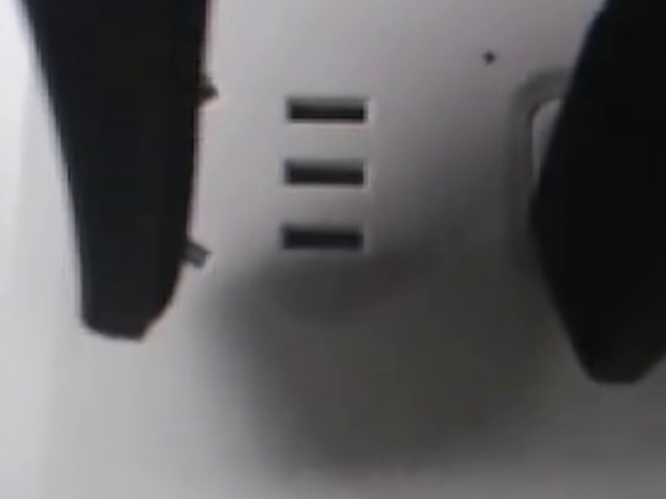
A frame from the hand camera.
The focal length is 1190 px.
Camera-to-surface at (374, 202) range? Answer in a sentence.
The image puts the surface at (374, 202) at a depth of 110 mm.
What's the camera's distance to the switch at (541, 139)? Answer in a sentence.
The camera sees the switch at (541, 139) at a depth of 111 mm.
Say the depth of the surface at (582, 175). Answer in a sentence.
The surface at (582, 175) appears at a camera distance of 99 mm.
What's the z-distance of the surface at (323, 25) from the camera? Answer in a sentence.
From where the picture was taken, the surface at (323, 25) is about 115 mm away.
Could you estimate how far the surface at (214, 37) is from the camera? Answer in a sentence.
The surface at (214, 37) appears at a camera distance of 115 mm.
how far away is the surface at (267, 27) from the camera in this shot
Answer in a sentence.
The camera's distance to the surface at (267, 27) comes out to 115 mm.
